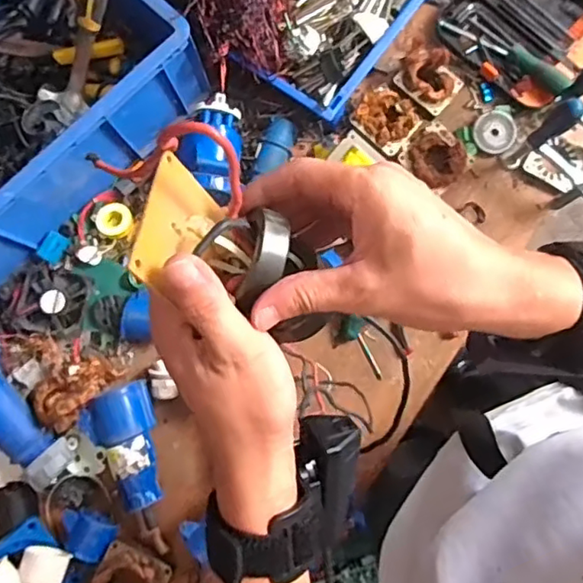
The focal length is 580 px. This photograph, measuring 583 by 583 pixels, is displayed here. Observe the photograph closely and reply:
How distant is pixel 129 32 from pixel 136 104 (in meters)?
0.210

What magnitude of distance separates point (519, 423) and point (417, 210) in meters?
0.388

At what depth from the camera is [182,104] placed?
789 mm

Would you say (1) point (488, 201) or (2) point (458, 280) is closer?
(2) point (458, 280)

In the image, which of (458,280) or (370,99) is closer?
(458,280)

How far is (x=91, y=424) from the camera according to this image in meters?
0.755

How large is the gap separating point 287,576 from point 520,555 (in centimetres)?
17.9

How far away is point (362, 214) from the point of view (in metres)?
0.265

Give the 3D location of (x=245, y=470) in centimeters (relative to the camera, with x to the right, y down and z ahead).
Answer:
(-2.0, 8.1, 29.6)

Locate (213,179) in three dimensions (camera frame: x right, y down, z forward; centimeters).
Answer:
(-9.6, -14.6, 72.7)

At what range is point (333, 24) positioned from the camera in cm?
77.6

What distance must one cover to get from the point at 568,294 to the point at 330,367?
55.0cm

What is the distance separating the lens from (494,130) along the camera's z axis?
0.808m

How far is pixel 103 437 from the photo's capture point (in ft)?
2.503

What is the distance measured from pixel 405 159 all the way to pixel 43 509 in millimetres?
639

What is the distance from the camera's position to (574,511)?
399 mm

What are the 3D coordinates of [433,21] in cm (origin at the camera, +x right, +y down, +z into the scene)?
(22.0, -41.6, 83.0)

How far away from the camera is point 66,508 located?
2.563ft

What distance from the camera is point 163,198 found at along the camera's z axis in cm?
28.2

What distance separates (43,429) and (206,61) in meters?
0.487
